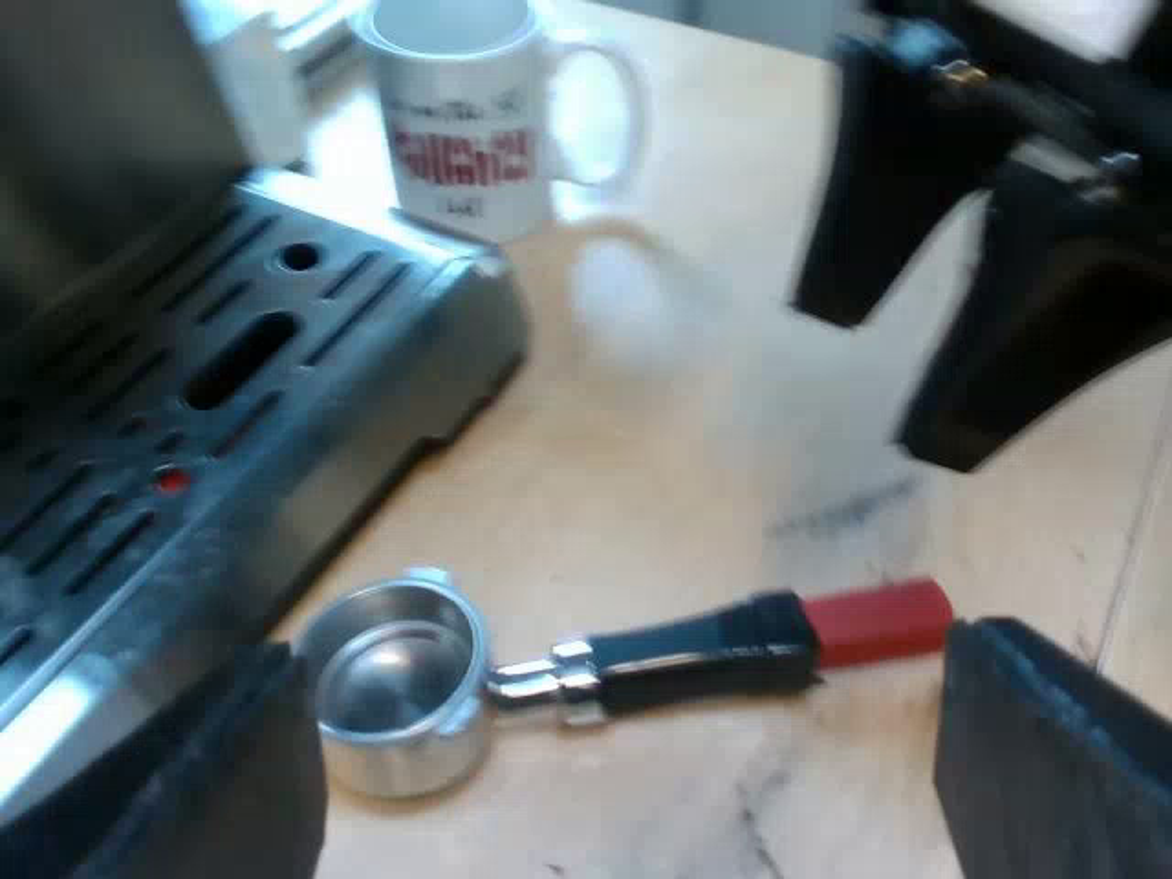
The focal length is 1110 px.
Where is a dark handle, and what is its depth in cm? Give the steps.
Position in the image: (755, 645)
Edges: (598, 675), (815, 636)
Size in pixels = sqrt((815 - 598)^2 + (675 - 636)^2) = 220 px
Actual size ≈ 6.9 cm
Depth = focal length * actual size / size in pixels = 1110 * 6.9 / 220 = 34.8 cm
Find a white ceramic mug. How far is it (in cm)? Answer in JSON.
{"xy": [462, 68], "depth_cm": 45.7}
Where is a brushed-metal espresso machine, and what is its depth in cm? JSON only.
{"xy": [233, 352], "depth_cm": 39.3}
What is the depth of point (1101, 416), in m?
0.452
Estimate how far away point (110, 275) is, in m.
0.418
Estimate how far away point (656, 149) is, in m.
0.583
